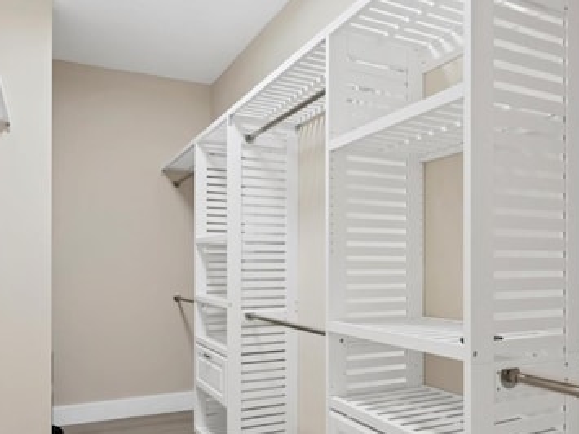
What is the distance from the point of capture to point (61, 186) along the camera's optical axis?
11.8ft

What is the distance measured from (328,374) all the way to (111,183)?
2.68 meters

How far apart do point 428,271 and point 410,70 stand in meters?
0.73

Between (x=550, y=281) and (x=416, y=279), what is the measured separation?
2.14 ft

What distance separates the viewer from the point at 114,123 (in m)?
3.84

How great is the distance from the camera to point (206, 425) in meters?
2.96

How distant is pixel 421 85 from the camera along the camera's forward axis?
194 centimetres

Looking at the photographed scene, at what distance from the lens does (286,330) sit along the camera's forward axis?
2.67 metres

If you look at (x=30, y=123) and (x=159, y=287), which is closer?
(x=30, y=123)

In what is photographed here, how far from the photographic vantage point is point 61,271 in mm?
3556

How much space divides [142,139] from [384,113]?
2.55 meters

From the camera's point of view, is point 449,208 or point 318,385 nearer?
point 449,208

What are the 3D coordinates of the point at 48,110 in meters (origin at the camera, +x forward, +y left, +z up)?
(2.89, 1.37, 0.60)

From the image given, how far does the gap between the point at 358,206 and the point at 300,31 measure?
1368 mm

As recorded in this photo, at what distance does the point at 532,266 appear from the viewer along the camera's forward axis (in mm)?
1279

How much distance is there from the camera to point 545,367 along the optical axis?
1264 mm

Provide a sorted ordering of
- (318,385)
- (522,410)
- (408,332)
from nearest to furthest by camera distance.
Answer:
(522,410) < (408,332) < (318,385)

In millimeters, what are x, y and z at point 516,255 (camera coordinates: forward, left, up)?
(1266, -546, -97)

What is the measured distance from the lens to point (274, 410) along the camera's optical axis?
260 centimetres

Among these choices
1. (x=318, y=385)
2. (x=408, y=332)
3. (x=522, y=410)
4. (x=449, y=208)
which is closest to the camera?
(x=522, y=410)

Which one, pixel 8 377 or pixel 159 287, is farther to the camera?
pixel 159 287

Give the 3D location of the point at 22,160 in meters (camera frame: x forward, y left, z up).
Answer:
(2.82, 1.50, 0.31)

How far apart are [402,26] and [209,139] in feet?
4.84
